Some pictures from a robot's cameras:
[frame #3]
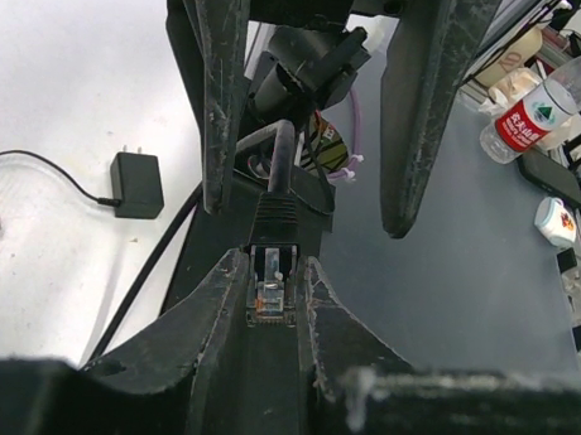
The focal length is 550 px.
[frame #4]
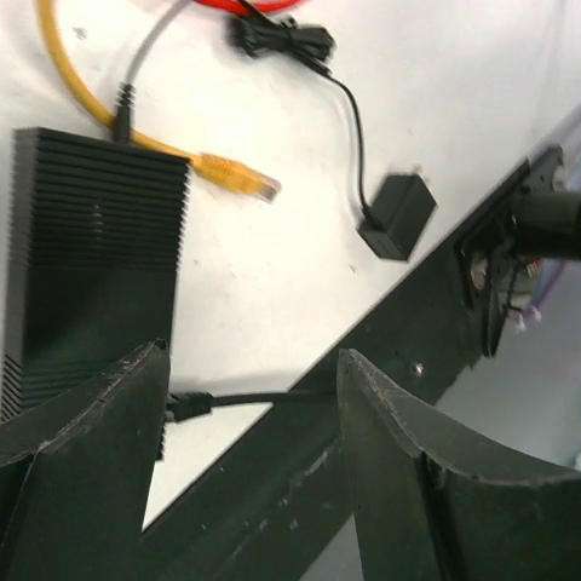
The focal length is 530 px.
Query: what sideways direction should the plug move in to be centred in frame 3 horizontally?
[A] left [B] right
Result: [B] right
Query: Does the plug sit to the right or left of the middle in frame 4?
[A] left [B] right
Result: [B] right
